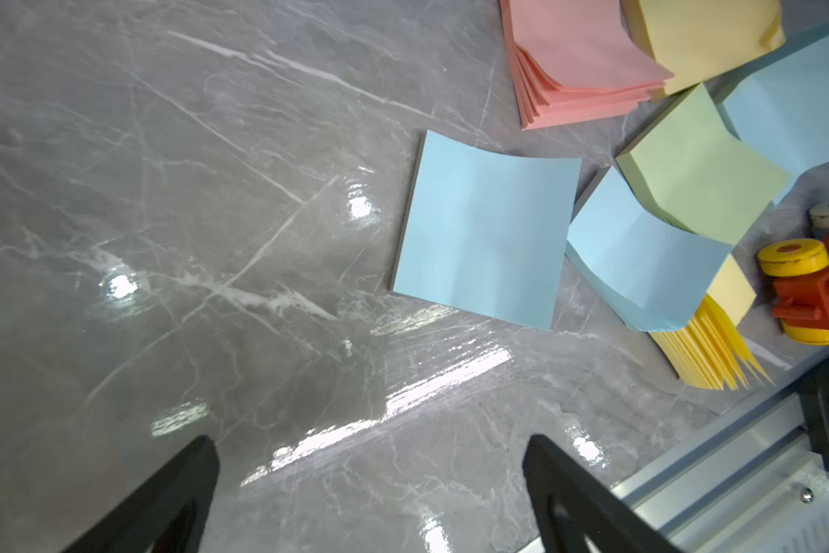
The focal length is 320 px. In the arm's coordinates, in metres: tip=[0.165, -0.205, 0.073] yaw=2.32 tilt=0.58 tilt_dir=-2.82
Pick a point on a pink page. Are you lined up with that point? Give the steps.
Pink page: at (567, 28)
Where the gripper would land: (339, 391)
Error right in the picture ≈ 0.125 m
Error up in the picture ≈ 0.181 m
Picture right, in the arm's axes = (cos(yaw), sin(yaw)) = (cos(2.32), sin(2.32)) = (-0.681, 0.732)
Picture up, in the arm's axes = (-sin(yaw), cos(yaw)) = (-0.732, -0.681)
Move = error right · picture right + error up · picture up = 0.125 · (-0.681, 0.732) + 0.181 · (-0.732, -0.681) = (-0.218, -0.032) m
New position = tip + move = (0.165, -0.205) + (-0.218, -0.032) = (-0.053, -0.237) m
Length of the move = √((-0.218)² + (-0.032)²) = 0.220 m
Lined up (within 0.02 m)? 0.220 ≥ 0.02, so no
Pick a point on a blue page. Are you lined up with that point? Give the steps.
Blue page: at (490, 206)
Where the gripper would land: (339, 391)
Error right in the picture ≈ 0.075 m
Error up in the picture ≈ 0.086 m
Picture right, in the arm's axes = (cos(yaw), sin(yaw)) = (cos(2.32), sin(2.32)) = (-0.681, 0.732)
Picture up, in the arm's axes = (-sin(yaw), cos(yaw)) = (-0.732, -0.681)
Move = error right · picture right + error up · picture up = 0.075 · (-0.681, 0.732) + 0.086 · (-0.732, -0.681) = (-0.114, -0.004) m
New position = tip + move = (0.165, -0.205) + (-0.114, -0.004) = (0.051, -0.209) m
Length of the move = √((-0.114)² + (-0.004)²) = 0.114 m
Lined up (within 0.02 m)? 0.114 ≥ 0.02, so no
